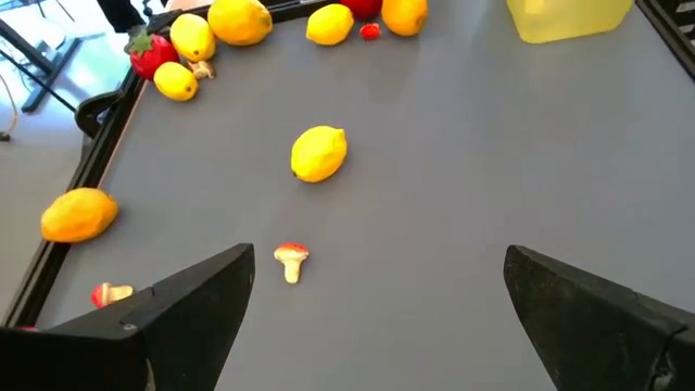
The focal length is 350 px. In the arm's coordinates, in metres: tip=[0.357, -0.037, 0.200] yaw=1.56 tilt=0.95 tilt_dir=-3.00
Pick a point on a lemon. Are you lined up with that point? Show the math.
Lemon: at (318, 152)
Going straight down, the gripper lands at: (421, 365)
Gap right in the picture ≈ -0.081 m
Gap up in the picture ≈ 0.198 m
Picture right, in the arm's axes = (cos(yaw), sin(yaw)) = (cos(1.56), sin(1.56)) = (0.011, 1.000)
Picture up, in the arm's axes = (-sin(yaw), cos(yaw)) = (-1.000, 0.011)
Move = gap right × picture right + gap up × picture up = -0.081 × (0.011, 1.000) + 0.198 × (-1.000, 0.011) = (-0.199, -0.079) m
Target = tip + move = (0.357, -0.037) + (-0.199, -0.079) = (0.158, -0.116) m
Distance to move = √((-0.199)² + (-0.079)²) = 0.214 m
Lined up (within 0.02 m)? 0.214 ≥ 0.02, so no
